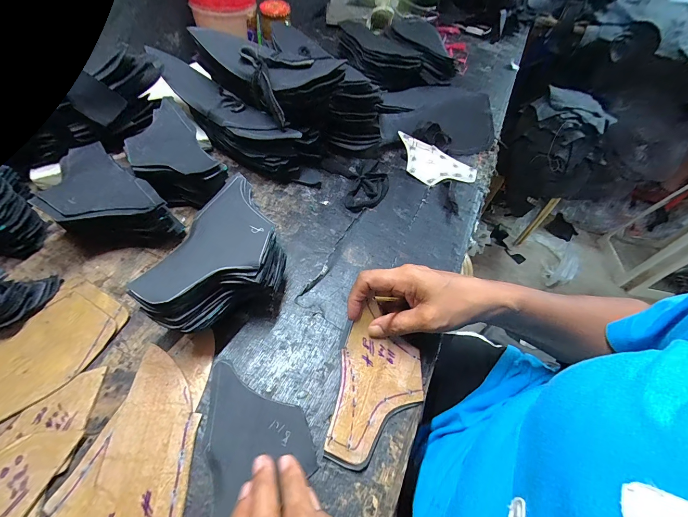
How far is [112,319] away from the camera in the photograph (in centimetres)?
28.3

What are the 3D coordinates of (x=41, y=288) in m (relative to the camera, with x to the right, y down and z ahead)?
(-0.299, 0.030, 0.289)

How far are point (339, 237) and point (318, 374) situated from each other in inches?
6.70

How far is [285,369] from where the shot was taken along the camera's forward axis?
0.276 metres

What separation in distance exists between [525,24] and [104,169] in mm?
1376

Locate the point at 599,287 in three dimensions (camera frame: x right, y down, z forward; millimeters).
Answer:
(1189, 134, 1357)

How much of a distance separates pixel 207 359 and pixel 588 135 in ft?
4.359

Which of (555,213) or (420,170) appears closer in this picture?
(420,170)

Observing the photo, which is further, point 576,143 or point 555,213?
point 555,213

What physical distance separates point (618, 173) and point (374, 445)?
1.903 m

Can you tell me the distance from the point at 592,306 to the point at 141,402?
1.404ft

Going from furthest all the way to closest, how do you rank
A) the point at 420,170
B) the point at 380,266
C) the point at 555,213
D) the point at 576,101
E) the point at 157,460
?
the point at 555,213, the point at 576,101, the point at 420,170, the point at 380,266, the point at 157,460

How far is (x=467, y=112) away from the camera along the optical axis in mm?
512

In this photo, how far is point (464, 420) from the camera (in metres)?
0.297

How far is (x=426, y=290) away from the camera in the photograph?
25.4 centimetres

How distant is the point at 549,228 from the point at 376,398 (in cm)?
169.2

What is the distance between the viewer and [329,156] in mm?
478

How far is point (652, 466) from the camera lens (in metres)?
0.134

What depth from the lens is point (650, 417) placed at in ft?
0.488

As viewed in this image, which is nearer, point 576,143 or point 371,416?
point 371,416

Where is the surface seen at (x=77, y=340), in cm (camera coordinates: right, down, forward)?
(-24.8, 7.6, 27.1)

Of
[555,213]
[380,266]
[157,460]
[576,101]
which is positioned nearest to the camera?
[157,460]

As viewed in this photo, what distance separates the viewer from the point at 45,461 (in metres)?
0.216
